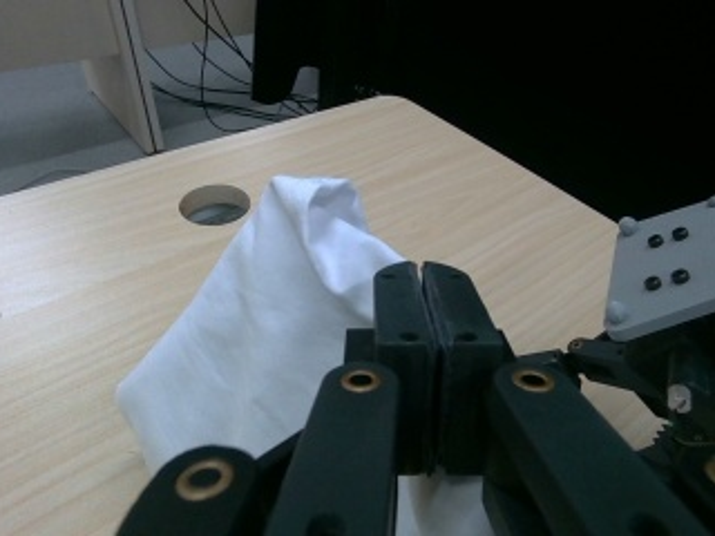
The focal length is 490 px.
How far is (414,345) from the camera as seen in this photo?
3.05 inches

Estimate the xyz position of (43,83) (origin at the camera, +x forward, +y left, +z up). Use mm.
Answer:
(1934, 1221, 720)

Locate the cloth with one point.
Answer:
(275,302)

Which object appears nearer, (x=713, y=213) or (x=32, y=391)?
(x=713, y=213)

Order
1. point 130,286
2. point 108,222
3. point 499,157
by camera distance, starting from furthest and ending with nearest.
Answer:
point 499,157, point 108,222, point 130,286

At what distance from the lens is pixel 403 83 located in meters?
1.282

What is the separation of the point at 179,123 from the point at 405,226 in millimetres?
1638

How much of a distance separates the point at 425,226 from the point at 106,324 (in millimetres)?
215

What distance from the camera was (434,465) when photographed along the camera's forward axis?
85 mm

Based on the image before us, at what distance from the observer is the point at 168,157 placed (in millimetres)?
396

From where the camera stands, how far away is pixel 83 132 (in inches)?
67.28

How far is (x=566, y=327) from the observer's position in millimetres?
294

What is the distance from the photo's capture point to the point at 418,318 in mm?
85

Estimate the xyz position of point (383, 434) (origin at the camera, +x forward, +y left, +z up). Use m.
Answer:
(0.060, -0.003, -0.021)

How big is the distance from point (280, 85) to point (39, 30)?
24.22 inches

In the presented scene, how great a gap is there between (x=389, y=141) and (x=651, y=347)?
0.343m

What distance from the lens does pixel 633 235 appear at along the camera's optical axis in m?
0.151

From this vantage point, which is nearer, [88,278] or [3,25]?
[88,278]
